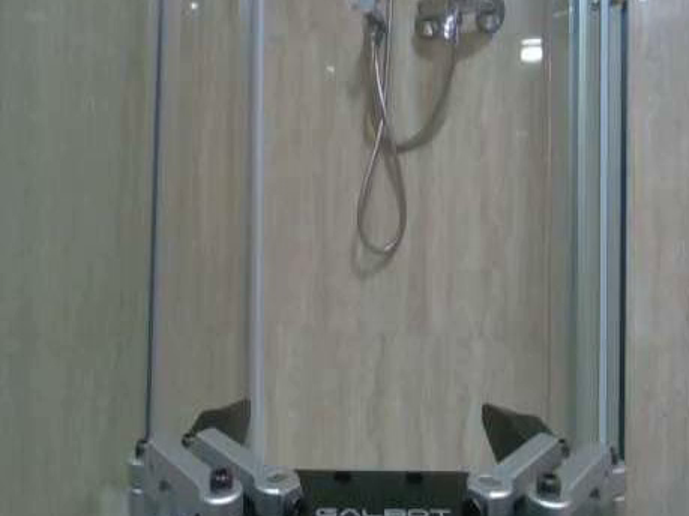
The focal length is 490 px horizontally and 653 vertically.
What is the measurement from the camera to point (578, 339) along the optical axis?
2.248ft

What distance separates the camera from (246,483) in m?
0.141

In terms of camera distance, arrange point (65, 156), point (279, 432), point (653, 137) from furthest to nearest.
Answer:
point (279, 432) > point (653, 137) > point (65, 156)

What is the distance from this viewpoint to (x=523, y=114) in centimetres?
106.7

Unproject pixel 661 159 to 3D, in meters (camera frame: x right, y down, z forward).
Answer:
(0.646, -0.150, 0.990)

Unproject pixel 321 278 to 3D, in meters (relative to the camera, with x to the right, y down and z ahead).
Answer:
(-0.054, 0.036, 1.169)

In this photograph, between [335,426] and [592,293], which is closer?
[592,293]

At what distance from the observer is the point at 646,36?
1.014 metres

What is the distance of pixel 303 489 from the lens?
0.144m

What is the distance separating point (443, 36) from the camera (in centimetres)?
111.8

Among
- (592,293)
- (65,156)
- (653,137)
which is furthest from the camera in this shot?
(653,137)

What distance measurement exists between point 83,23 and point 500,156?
0.824 metres

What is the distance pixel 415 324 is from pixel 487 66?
46.6 centimetres

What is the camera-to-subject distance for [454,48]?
1.118 metres

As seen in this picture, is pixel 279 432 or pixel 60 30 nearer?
pixel 60 30

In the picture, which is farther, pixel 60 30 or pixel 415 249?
pixel 415 249

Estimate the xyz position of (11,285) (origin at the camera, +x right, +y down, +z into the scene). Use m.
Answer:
(-0.363, 0.023, 0.525)

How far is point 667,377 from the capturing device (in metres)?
0.957

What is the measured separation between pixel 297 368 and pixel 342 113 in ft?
1.558

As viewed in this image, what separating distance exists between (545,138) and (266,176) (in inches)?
25.78

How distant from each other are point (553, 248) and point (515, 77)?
305mm

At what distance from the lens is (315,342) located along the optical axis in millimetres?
1164

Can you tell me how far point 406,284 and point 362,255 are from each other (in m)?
0.114
